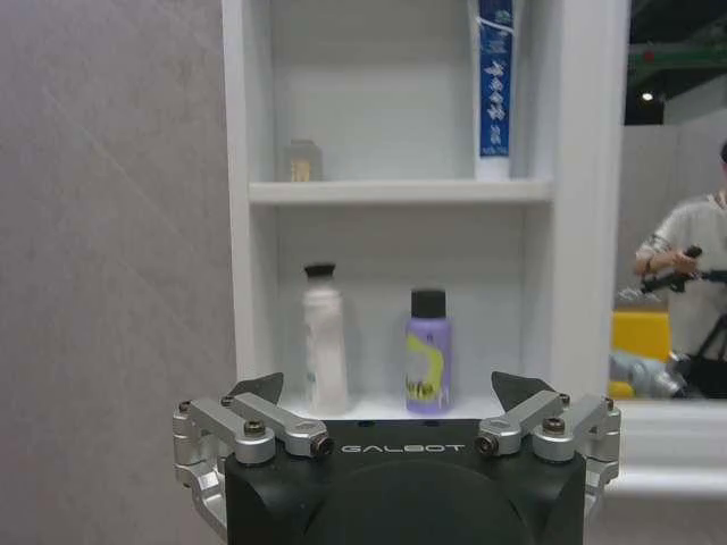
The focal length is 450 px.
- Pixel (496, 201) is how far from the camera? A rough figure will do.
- 15 in.
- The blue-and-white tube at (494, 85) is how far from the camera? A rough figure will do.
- 16 in.
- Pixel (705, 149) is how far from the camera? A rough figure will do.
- 15 in.
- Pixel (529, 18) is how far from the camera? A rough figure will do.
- 16 in.
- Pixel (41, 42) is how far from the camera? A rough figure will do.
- 19 in.
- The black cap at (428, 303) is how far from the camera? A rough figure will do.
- 17 in.
